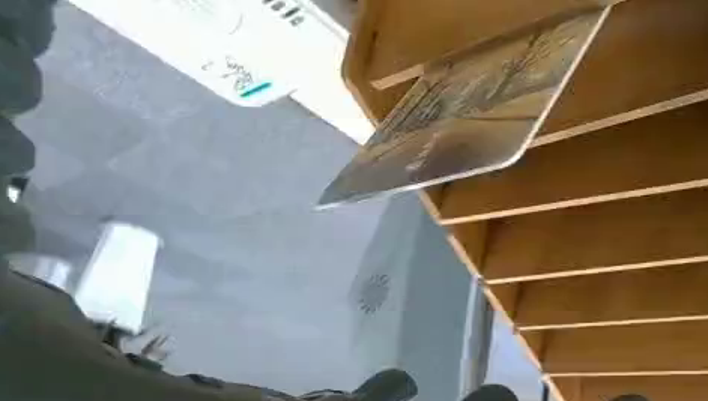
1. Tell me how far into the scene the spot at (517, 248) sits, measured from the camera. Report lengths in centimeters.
21.7 centimeters
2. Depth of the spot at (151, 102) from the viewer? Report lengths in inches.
78.0 inches
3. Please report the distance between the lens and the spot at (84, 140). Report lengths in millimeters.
2327 millimeters
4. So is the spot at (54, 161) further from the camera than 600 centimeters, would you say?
no
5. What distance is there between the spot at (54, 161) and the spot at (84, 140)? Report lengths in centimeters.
29.6 centimeters
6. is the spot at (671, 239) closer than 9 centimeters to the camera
no
